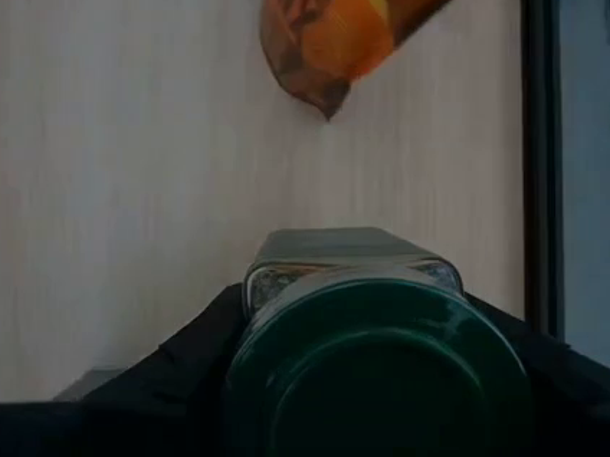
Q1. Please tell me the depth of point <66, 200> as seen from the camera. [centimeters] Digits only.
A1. 32.1

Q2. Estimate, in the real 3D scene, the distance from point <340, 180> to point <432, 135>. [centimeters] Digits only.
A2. 8.0

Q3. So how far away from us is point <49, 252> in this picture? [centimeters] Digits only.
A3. 31.9

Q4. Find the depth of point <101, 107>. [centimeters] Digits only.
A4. 32.6

